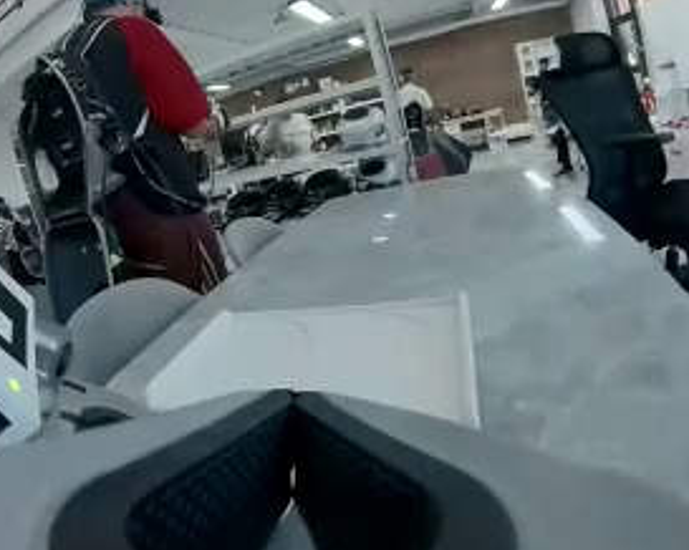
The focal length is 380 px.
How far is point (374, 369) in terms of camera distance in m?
0.28

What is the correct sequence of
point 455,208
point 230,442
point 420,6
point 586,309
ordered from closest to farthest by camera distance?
1. point 230,442
2. point 586,309
3. point 455,208
4. point 420,6

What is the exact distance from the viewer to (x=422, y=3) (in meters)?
4.28

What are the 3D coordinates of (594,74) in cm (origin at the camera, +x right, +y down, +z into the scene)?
(102.8, -75.9, 126.5)

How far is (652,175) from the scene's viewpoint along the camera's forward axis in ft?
3.96

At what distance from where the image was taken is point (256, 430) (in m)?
0.09

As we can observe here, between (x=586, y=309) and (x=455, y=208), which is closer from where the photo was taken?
(x=586, y=309)

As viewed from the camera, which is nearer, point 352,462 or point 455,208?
point 352,462

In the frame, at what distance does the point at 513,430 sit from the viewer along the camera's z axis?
0.28m

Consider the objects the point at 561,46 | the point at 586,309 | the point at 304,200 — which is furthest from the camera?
the point at 304,200

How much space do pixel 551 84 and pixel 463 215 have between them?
0.96 m

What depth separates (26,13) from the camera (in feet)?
7.16

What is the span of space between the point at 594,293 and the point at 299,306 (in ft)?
1.26

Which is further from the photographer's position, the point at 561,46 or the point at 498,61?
the point at 498,61

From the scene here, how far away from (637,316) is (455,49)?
216.74 inches

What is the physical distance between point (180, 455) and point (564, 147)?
4.90m

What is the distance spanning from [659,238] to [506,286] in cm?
127.5

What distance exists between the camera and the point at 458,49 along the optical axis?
465.9cm

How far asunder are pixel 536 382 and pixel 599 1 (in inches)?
234.27

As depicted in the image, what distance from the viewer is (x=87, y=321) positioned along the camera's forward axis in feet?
1.75

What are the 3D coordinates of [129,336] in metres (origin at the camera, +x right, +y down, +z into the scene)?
(-0.349, 0.112, 0.577)

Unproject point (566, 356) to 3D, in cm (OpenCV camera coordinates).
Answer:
(20.5, 8.0, 33.6)

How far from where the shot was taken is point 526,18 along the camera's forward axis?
4236 millimetres
